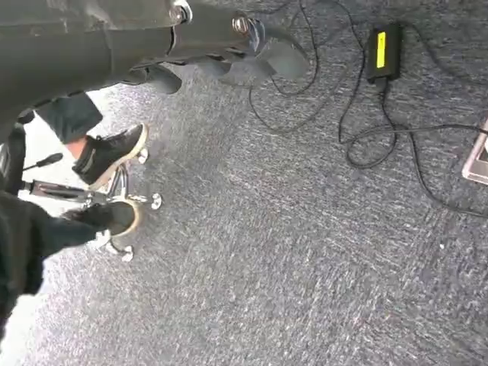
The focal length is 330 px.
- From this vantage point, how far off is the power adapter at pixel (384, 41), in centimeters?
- about 63.2 centimeters
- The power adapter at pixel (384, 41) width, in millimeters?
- about 60 millimeters
